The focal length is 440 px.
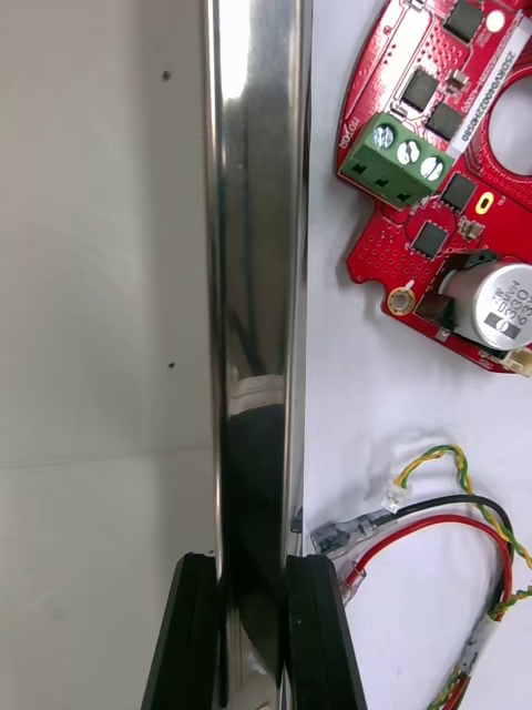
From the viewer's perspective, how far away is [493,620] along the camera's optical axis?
0.158m

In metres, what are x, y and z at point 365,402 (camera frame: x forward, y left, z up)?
(0.128, -0.032, -0.014)

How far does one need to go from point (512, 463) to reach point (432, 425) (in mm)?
34

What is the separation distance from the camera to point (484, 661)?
168mm

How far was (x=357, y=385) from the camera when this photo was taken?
126mm

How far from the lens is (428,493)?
0.139 meters

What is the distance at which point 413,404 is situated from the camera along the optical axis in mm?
130

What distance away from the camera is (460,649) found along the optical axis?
16.4 cm

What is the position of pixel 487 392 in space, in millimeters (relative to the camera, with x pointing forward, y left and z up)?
(132, -70, -11)

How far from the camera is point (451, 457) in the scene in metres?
0.137

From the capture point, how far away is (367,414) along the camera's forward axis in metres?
0.129

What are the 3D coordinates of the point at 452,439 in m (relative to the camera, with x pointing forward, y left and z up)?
(0.135, -0.061, -0.027)

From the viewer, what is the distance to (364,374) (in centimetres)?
12.5
